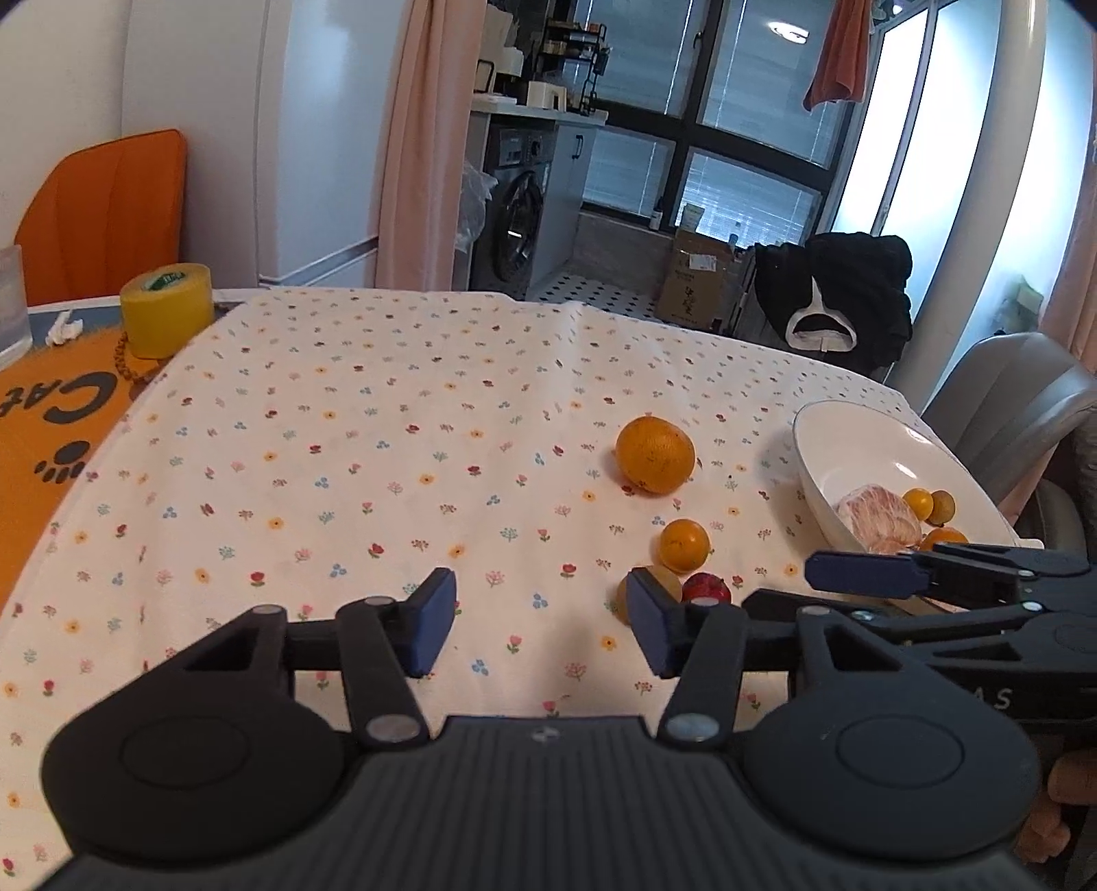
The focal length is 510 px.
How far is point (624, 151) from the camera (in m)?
2.412
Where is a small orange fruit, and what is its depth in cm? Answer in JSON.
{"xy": [657, 456], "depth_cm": 26.3}
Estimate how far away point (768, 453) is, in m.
0.338
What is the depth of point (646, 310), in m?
2.517
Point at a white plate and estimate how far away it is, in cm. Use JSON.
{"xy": [851, 447], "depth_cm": 33.1}
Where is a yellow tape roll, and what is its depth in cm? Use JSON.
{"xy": [169, 301], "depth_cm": 29.0}
